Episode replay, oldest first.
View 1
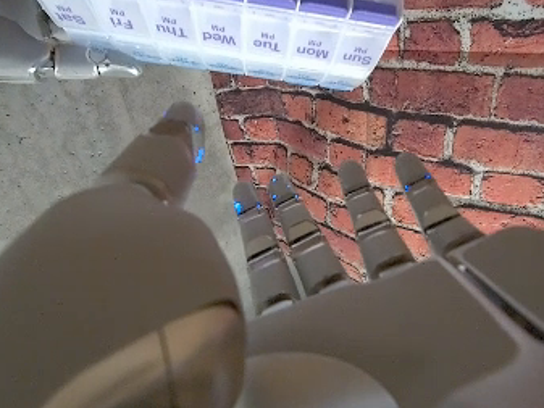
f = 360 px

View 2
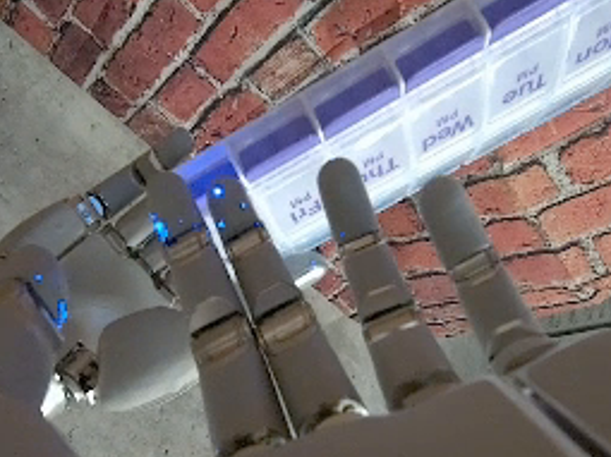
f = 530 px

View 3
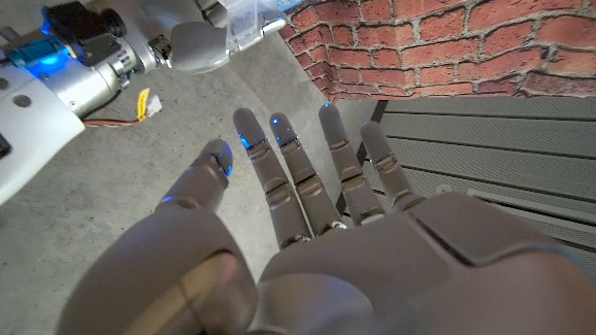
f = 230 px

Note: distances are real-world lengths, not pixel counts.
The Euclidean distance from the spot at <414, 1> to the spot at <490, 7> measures 16 centimetres.
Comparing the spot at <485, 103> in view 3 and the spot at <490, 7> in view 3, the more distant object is the spot at <485, 103> in view 3.
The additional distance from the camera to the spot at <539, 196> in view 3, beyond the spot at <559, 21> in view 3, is 58 centimetres.
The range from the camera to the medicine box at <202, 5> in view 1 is 22 centimetres.
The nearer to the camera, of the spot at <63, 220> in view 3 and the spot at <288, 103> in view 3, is the spot at <63, 220> in view 3.
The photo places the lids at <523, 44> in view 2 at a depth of 21 centimetres.
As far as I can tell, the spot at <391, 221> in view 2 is 84 centimetres from the camera.
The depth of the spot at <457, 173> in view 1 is 57 centimetres.
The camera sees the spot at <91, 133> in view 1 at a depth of 82 centimetres.
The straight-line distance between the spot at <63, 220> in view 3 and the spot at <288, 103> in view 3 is 86 centimetres.
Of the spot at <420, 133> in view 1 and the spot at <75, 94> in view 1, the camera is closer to the spot at <420, 133> in view 1.
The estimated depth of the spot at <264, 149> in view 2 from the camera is 21 centimetres.
